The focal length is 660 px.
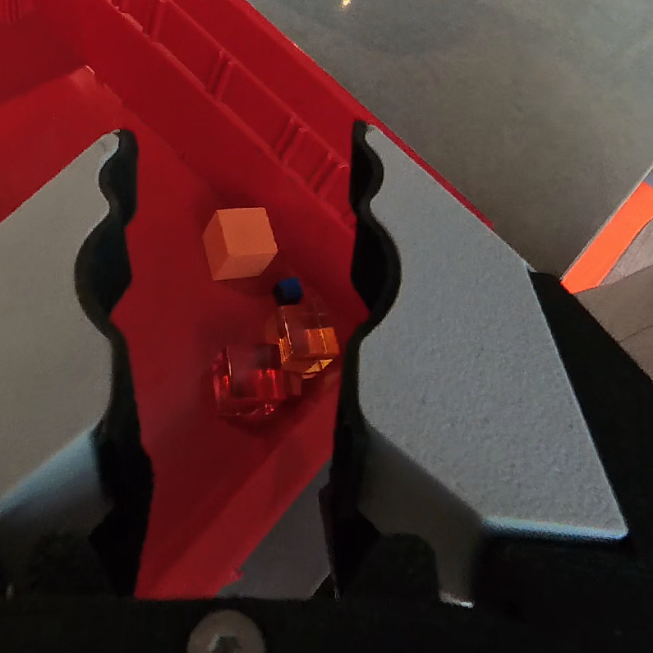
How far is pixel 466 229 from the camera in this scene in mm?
104

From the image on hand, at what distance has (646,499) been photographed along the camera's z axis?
0.073 metres

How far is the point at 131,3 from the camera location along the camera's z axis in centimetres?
29.3

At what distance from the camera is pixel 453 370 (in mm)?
83

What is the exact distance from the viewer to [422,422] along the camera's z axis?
7.7cm

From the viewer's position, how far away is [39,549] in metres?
0.062

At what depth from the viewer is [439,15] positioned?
0.480 m
